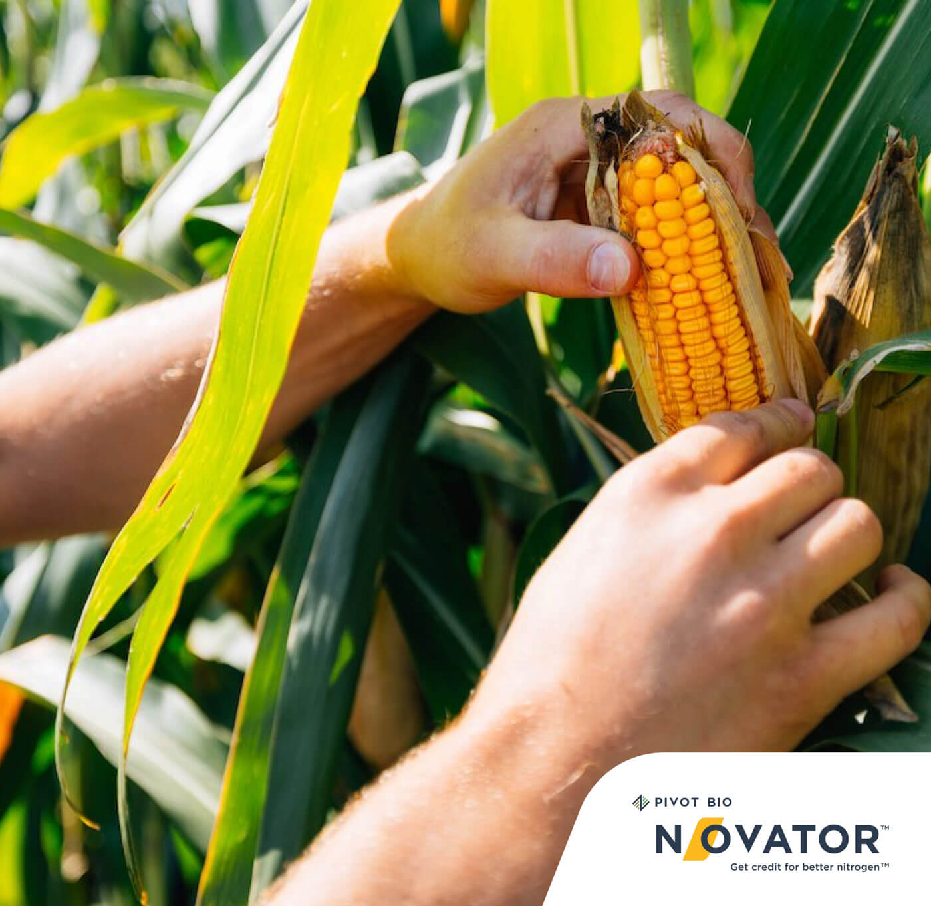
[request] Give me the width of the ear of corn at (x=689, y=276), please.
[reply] Roughly 5.4 centimeters.
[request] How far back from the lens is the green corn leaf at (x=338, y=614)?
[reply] Roughly 65.4 centimeters from the viewpoint.
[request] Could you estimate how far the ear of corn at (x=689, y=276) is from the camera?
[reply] The camera is 50.5 centimeters from the ear of corn at (x=689, y=276).
